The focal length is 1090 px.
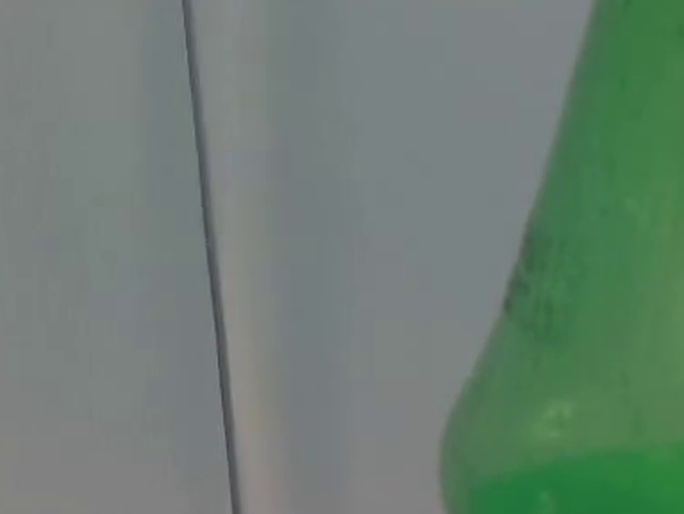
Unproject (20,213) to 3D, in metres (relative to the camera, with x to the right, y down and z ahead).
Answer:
(-0.073, -0.010, 0.247)

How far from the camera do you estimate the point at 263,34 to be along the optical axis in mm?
286

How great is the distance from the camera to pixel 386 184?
0.307 meters

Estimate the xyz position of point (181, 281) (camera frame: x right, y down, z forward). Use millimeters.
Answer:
(-40, 6, 274)

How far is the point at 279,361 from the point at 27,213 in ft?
0.272

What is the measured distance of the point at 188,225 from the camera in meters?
0.274

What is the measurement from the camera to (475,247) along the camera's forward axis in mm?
324

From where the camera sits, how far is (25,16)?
0.245m

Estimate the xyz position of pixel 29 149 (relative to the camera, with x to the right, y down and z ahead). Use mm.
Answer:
(-71, -25, 247)

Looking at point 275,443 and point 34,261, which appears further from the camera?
point 275,443

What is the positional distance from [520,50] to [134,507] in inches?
6.40

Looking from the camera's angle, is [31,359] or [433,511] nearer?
[31,359]

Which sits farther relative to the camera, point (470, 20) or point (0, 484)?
point (470, 20)

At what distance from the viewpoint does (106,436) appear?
0.267m

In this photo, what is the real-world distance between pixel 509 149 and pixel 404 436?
89mm

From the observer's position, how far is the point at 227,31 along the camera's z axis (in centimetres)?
28.4

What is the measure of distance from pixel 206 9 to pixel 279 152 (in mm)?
41

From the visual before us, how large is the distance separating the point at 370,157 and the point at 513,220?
0.051 meters

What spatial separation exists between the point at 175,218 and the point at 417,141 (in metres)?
0.076

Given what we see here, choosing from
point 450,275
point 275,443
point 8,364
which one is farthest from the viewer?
point 450,275

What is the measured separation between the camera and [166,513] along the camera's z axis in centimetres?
28.1

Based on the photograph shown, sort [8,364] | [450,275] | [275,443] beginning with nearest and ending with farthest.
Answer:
[8,364]
[275,443]
[450,275]

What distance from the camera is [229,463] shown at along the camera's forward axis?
29.2 centimetres
